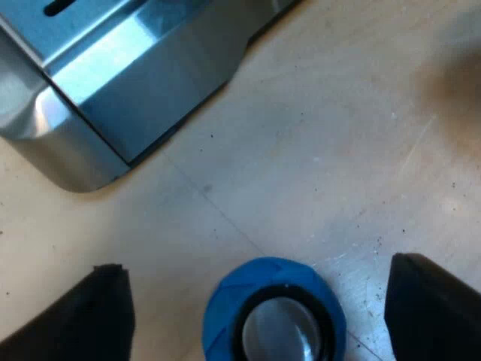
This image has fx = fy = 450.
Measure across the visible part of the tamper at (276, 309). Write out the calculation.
Actual size ≈ 4.8 cm
Endpoints: (206, 309), (341, 309)
Size in pixels = 341 - 206 = 135 px
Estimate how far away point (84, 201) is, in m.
0.18
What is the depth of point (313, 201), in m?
0.18
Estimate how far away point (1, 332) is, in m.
0.17
